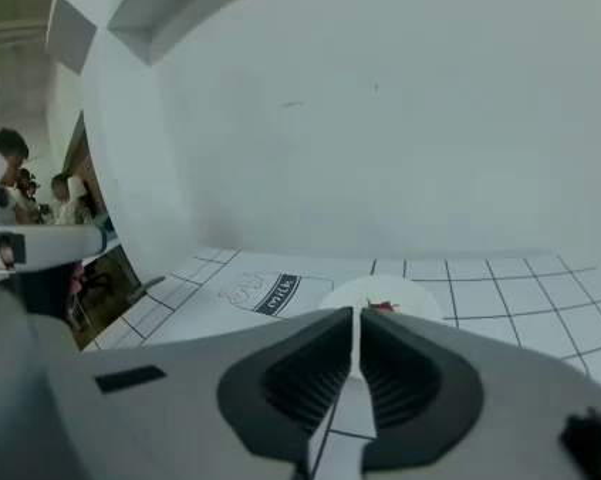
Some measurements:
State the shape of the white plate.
Round
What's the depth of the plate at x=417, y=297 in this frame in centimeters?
24.5 centimetres from the camera.
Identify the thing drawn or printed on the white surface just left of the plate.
It is a picture of a milk carton or bottle with the word "milk" on a dark band.
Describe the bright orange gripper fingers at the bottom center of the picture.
The gripper fingers at the bottom center are black, not bright orange.
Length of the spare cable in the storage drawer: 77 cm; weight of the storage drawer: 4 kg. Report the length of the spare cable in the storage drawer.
77 cm
